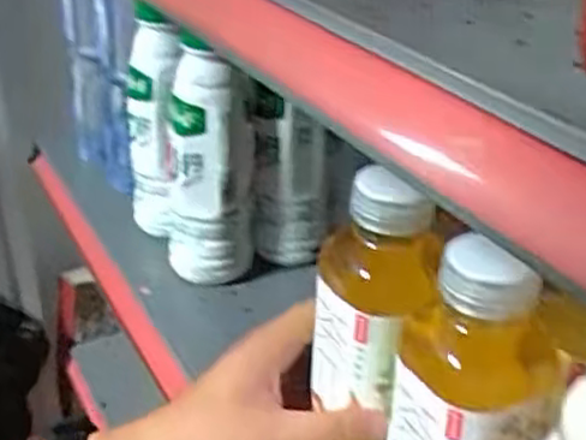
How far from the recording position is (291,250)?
66.2 cm

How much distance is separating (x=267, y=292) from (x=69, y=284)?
506mm

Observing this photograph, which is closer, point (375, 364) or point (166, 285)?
point (375, 364)

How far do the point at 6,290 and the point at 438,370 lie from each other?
843 millimetres

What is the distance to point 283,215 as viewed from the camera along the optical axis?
65.8cm

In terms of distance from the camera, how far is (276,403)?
442 millimetres

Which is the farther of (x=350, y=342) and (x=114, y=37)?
(x=114, y=37)

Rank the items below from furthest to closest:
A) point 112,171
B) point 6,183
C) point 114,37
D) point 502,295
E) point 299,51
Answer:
1. point 6,183
2. point 112,171
3. point 114,37
4. point 502,295
5. point 299,51

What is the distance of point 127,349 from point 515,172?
959mm

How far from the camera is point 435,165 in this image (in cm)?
22.3

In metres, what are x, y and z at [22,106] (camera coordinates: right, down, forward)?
(-0.310, -0.130, 0.951)

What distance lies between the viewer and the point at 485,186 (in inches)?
8.24

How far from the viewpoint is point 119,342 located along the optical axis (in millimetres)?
1105

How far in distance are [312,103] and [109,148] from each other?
535mm

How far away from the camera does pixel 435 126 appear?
9.12 inches

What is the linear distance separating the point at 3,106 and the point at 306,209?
48.0 cm

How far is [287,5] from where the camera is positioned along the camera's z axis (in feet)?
1.007

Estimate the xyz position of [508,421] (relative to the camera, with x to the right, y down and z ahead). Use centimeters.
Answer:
(8.9, 8.3, 34.5)

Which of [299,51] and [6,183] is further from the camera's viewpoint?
[6,183]

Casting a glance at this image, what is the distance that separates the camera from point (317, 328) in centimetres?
44.0

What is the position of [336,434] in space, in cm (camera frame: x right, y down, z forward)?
(2.2, 10.7, 41.6)

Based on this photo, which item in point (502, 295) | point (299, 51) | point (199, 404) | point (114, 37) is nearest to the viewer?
point (299, 51)

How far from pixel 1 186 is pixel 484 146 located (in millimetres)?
891
